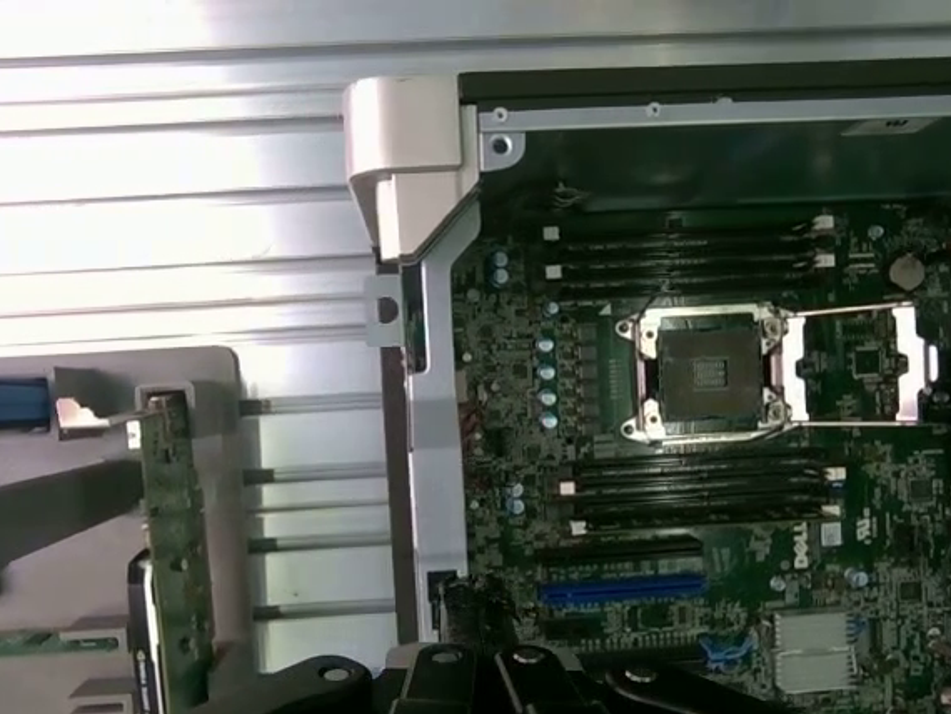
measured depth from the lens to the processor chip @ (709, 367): 36.1 cm
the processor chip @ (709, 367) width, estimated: 5.8 cm
